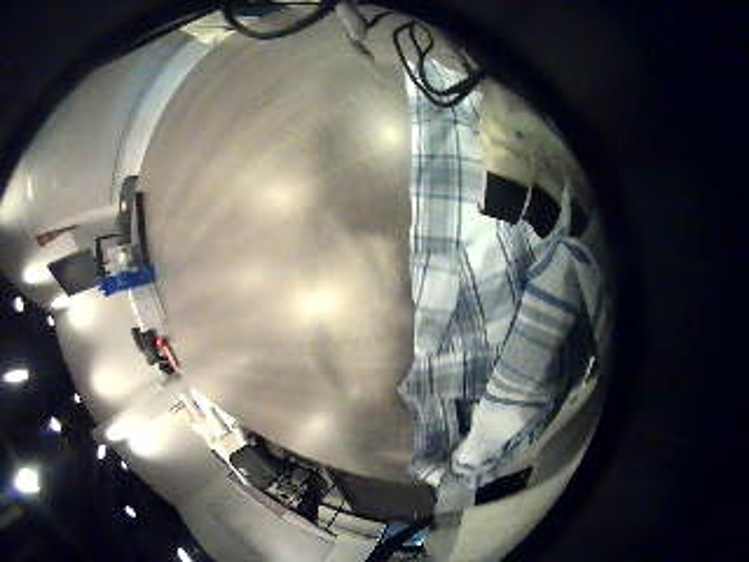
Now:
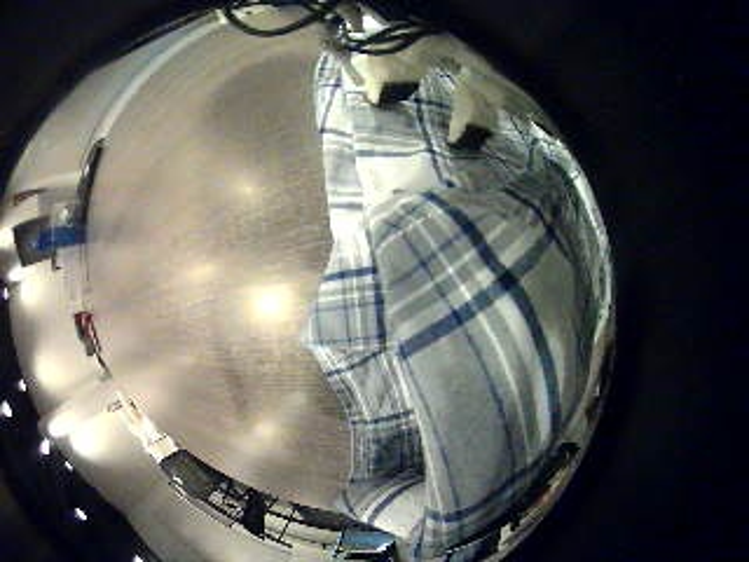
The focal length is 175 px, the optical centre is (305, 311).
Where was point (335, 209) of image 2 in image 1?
[415, 342]
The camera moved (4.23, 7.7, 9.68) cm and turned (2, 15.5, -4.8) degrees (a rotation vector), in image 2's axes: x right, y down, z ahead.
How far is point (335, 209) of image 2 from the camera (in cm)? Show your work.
In image 1: (415, 342)
Lens distortion: too large to triangulate
Estimated depth ≈ 5.9 cm
